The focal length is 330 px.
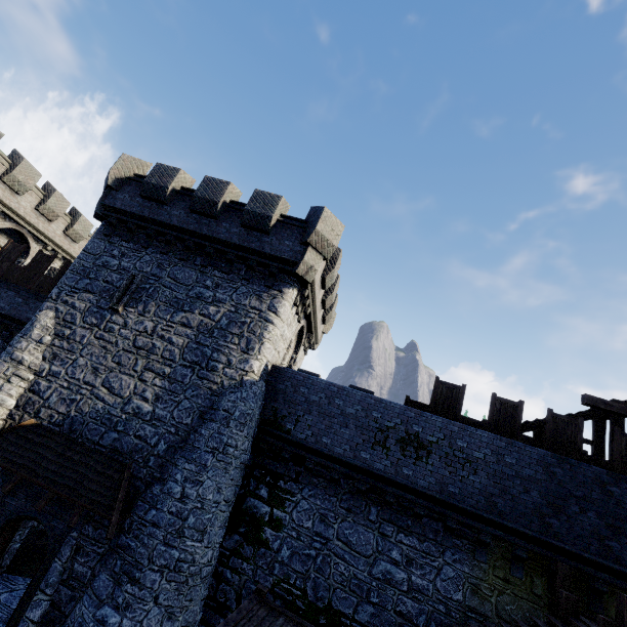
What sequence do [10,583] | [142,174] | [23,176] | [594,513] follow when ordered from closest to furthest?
1. [594,513]
2. [10,583]
3. [142,174]
4. [23,176]

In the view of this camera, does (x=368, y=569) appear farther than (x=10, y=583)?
No

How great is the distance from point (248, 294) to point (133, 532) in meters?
8.78

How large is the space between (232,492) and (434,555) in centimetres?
692

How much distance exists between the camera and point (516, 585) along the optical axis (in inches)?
389

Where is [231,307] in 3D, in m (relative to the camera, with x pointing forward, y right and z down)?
(13.37, -3.38, -0.24)

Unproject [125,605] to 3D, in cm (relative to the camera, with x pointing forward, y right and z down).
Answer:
(902, -522, 809)

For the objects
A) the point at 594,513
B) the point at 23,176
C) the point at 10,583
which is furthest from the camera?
the point at 23,176

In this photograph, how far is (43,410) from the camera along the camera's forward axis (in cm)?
1199

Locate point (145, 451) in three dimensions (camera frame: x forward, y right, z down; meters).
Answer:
(11.34, -5.84, 4.79)

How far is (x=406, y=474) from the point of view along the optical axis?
11267 millimetres

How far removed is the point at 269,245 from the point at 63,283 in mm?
9092

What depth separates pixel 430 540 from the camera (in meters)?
10.8

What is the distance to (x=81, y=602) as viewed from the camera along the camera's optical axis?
9.49 meters

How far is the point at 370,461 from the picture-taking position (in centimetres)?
1166

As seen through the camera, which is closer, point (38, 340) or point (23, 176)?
point (38, 340)

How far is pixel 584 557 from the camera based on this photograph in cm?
949

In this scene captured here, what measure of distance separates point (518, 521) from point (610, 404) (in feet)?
18.8

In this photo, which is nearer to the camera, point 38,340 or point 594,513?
point 594,513

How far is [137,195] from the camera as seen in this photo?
15.2 metres

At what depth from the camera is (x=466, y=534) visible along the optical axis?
10.7 meters

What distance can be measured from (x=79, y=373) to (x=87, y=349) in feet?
3.08

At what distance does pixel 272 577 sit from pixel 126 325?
10.7 m
